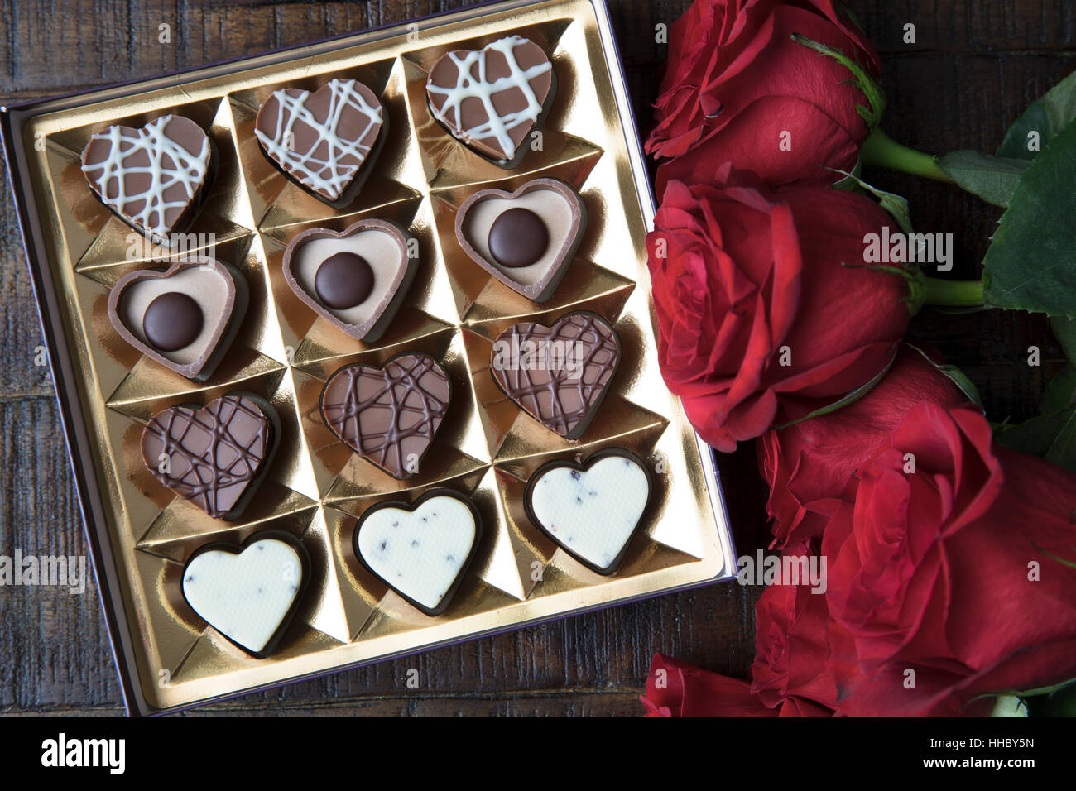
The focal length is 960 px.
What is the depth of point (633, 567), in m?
0.222
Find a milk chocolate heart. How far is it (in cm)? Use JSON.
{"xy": [181, 314], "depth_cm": 22.2}
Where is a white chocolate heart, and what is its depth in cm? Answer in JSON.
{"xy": [591, 507], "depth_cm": 22.1}
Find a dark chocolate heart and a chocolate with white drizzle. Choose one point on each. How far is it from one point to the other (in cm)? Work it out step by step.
Dark chocolate heart: at (212, 451), depth ≈ 22.1 cm
Chocolate with white drizzle: at (150, 172), depth ≈ 22.3 cm
Difference across the image ≈ 6.7 cm
Depth difference = 22.3 − 22.1 = 0.2 cm
Straight-line distance = √(difference across the image² + depth difference²) = √(6.7² + 0.2²) = 6.7 cm
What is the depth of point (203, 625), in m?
0.224
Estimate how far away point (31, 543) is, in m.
0.237
